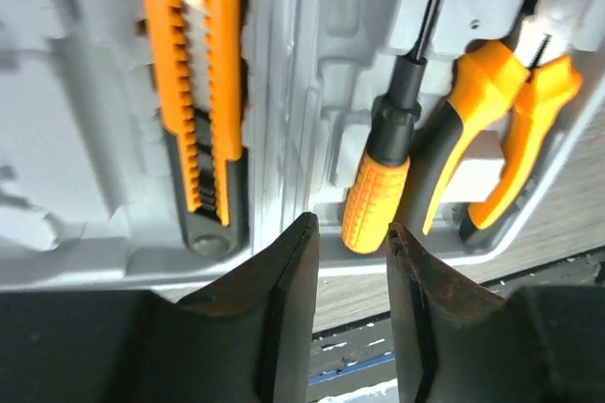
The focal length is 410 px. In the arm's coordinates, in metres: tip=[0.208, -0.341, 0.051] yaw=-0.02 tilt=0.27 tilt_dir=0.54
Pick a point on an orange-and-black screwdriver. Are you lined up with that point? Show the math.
Orange-and-black screwdriver: at (379, 172)
Spot straight below the gripper: (338, 188)
Error right in the picture ≈ 0.015 m
Error up in the picture ≈ 0.009 m
Picture right, in the arm's axes = (cos(yaw), sin(yaw)) = (cos(-0.02), sin(-0.02)) = (1.000, -0.020)
Picture up, in the arm's axes = (-sin(yaw), cos(yaw)) = (0.020, 1.000)
Move = error right × picture right + error up × picture up = 0.015 × (1.000, -0.020) + 0.009 × (0.020, 1.000) = (0.015, 0.009) m
Goal = tip + move = (0.208, -0.341) + (0.015, 0.009) = (0.223, -0.332) m
Length of the move = √(0.015² + 0.009²) = 0.017 m
Lined up (within 0.02 m)? 0.017 < 0.02, so yes
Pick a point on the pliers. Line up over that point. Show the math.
Pliers: at (483, 82)
Spot straight below the gripper: (338, 188)
Error right in the picture ≈ 0.049 m
Error up in the picture ≈ 0.046 m
Picture right, in the arm's axes = (cos(yaw), sin(yaw)) = (cos(-0.02), sin(-0.02)) = (1.000, -0.020)
Picture up, in the arm's axes = (-sin(yaw), cos(yaw)) = (0.020, 1.000)
Move = error right × picture right + error up × picture up = 0.049 × (1.000, -0.020) + 0.046 × (0.020, 1.000) = (0.050, 0.045) m
Goal = tip + move = (0.208, -0.341) + (0.050, 0.045) = (0.258, -0.296) m
Length of the move = √(0.050² + 0.045²) = 0.067 m
Lined up before moving (within 0.02 m)? 0.067 ≥ 0.02, so no
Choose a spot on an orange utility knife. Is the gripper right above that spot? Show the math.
Orange utility knife: at (203, 94)
Spot straight below the gripper: (338, 188)
Error right in the picture ≈ -0.042 m
Error up in the picture ≈ 0.047 m
Picture right, in the arm's axes = (cos(yaw), sin(yaw)) = (cos(-0.02), sin(-0.02)) = (1.000, -0.020)
Picture up, in the arm's axes = (-sin(yaw), cos(yaw)) = (0.020, 1.000)
Move = error right × picture right + error up × picture up = -0.042 × (1.000, -0.020) + 0.047 × (0.020, 1.000) = (-0.041, 0.048) m
Goal = tip + move = (0.208, -0.341) + (-0.041, 0.048) = (0.167, -0.293) m
Length of the move = √((-0.041)² + 0.048²) = 0.063 m
Lined up (within 0.02 m)? 0.063 ≥ 0.02, so no
